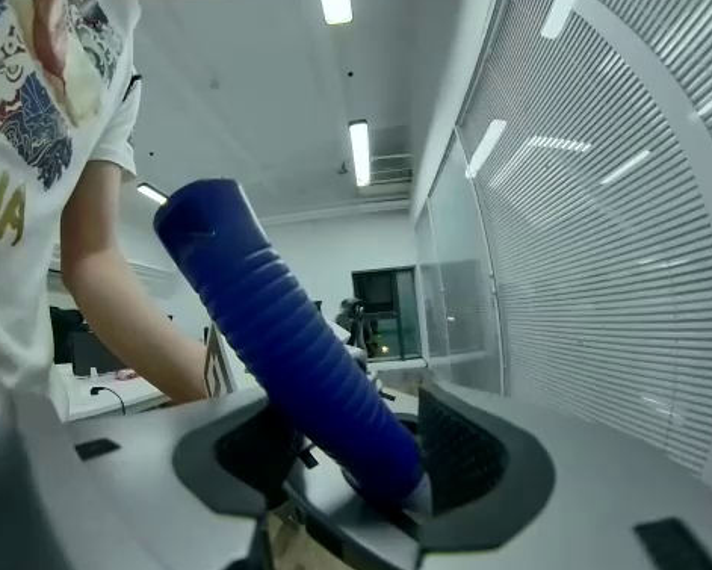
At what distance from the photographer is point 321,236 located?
14.121 ft

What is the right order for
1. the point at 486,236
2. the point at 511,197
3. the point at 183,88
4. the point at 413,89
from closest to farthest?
the point at 511,197 → the point at 486,236 → the point at 183,88 → the point at 413,89

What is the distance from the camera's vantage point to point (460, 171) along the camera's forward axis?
1629mm

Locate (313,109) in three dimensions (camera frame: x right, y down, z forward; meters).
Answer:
(-0.556, -2.248, 2.442)

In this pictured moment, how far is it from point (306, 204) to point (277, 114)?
1.89m

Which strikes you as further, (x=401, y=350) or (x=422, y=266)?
(x=401, y=350)

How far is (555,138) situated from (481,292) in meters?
1.17

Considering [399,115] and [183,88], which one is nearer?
[183,88]

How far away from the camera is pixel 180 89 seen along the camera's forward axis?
5.502 feet

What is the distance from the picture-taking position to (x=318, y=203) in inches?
163.78

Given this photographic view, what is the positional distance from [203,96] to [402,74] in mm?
2401

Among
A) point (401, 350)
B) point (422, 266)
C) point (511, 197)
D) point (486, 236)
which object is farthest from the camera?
point (401, 350)

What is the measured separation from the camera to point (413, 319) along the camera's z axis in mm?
4334

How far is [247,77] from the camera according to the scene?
5.920ft

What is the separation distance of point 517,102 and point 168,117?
360.1 centimetres

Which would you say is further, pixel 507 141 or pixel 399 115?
pixel 399 115

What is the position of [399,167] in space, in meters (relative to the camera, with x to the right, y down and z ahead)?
(0.743, -1.995, 3.530)

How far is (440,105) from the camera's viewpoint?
5.356ft

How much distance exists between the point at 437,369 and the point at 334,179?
370.9cm

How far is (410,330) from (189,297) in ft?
15.21

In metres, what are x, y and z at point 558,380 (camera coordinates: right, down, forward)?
(0.892, 0.437, 0.773)

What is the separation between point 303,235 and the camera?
432.2cm

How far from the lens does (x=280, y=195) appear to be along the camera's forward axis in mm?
4253
